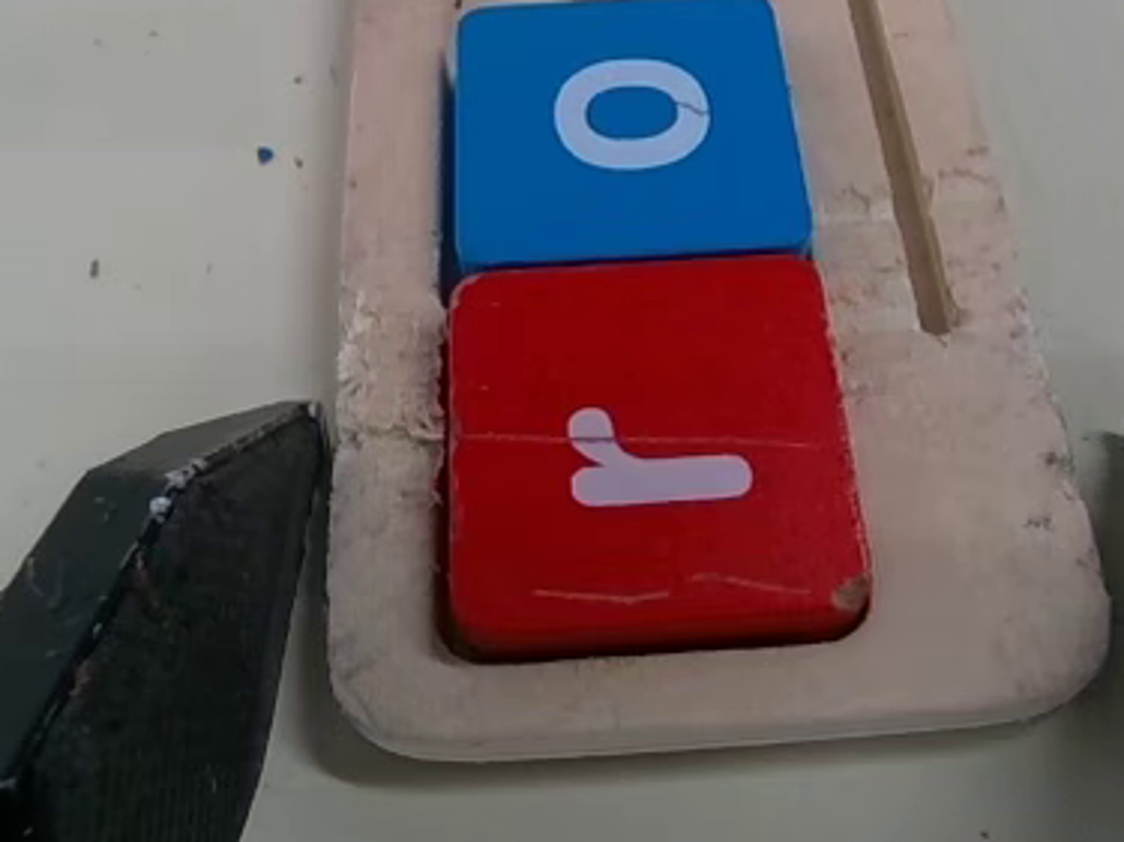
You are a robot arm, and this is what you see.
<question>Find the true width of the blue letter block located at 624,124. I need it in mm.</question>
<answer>about 30 mm</answer>
